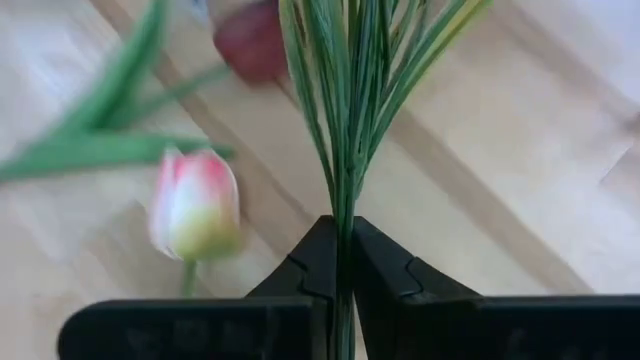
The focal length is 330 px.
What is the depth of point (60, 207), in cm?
15.0
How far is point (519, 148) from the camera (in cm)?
17.1
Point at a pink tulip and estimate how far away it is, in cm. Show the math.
Location: (195, 204)
Edges: (196, 153), (196, 261)
Size in the image = 261 − 153 = 108 px
Actual size ≈ 4.4 cm
Distance from the camera = focal length × actual size / size in the image = 330 × 4.4 / 108 = 13.4 cm
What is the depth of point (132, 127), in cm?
16.0
